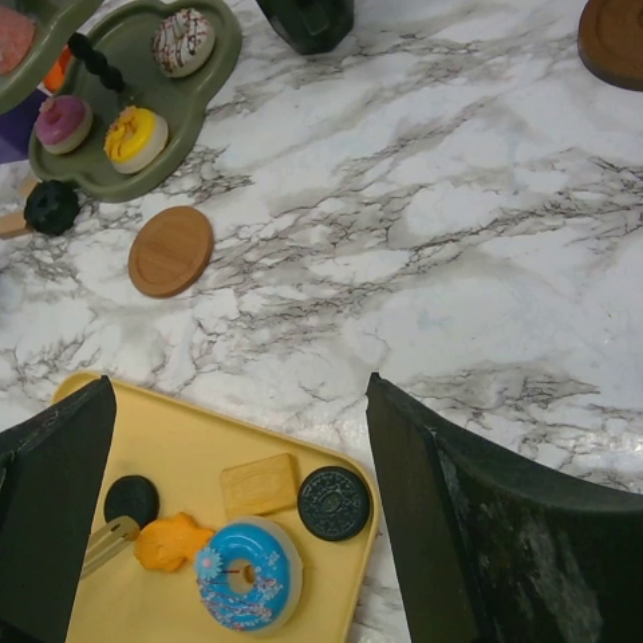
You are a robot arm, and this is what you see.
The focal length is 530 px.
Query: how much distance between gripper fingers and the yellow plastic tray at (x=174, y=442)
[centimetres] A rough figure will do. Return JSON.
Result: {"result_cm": 28}
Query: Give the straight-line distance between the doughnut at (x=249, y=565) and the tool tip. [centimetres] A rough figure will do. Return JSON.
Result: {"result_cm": 23}
